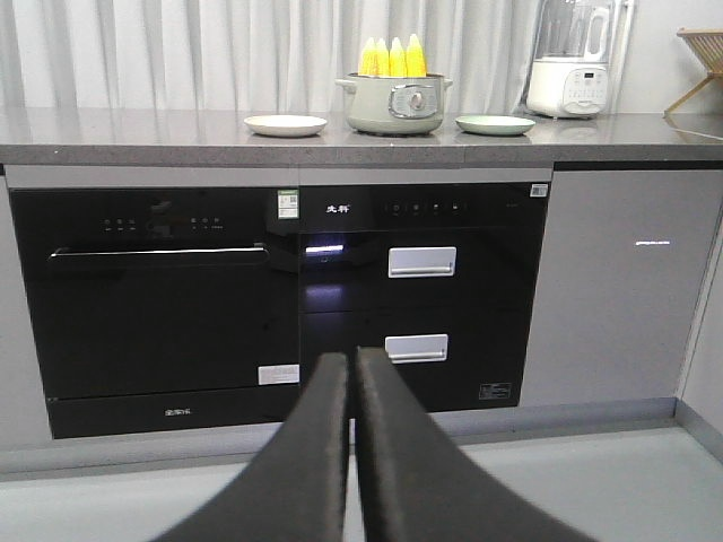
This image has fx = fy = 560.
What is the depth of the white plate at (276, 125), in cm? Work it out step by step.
Physical span ≈ 17.6 cm
Opposite edges: (247, 125), (324, 125)
Apparent span = 324 - 247 = 77 px
Distance from the camera = focal length · physical span / apparent span = 560 · 17.6 / 77 = 128.0 cm
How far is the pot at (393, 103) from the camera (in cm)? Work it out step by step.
Physical span ≈ 23.5 cm
Opposite edges: (344, 103), (443, 104)
Apparent span = √((443 - 344)² + (104 - 103)²) = 99 px
Distance from the camera = focal length · physical span / apparent span = 560 · 23.5 / 99 = 132.9 cm
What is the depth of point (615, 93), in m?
1.90
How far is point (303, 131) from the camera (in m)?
1.27
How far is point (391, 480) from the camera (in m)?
0.07
